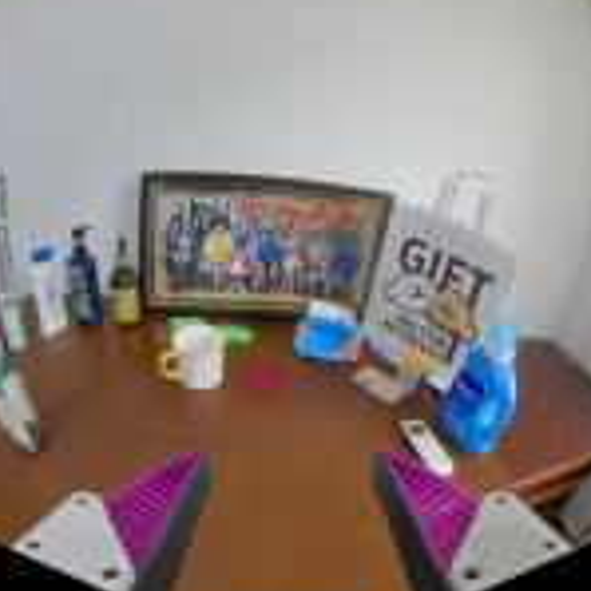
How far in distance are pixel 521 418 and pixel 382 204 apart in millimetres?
650

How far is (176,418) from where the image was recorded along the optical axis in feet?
1.738

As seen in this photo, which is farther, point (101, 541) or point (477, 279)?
point (477, 279)

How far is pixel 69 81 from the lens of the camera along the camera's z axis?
0.578 m

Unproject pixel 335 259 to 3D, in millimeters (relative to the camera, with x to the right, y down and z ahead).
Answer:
(98, -89, 854)

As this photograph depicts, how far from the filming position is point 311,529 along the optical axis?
0.385 metres

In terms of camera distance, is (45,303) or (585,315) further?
(585,315)

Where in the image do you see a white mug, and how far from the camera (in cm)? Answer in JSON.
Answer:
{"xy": [200, 358], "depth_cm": 56.3}

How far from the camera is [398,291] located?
72.9cm

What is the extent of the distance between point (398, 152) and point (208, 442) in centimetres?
78.1

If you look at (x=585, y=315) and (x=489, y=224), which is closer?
(x=489, y=224)

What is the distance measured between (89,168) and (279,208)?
0.493 metres

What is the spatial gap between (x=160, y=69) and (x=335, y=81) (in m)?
0.411

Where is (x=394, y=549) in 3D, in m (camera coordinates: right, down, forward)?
(0.136, 0.340, 0.360)

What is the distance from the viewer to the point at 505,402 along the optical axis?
472 millimetres

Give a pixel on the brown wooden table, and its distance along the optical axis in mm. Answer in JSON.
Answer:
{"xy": [267, 477], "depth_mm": 456}

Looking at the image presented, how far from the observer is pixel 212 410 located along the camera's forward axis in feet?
1.847

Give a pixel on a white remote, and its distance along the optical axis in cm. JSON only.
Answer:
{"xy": [430, 450], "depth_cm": 51.4}

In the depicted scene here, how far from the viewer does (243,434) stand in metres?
0.526

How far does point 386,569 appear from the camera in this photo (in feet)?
1.089
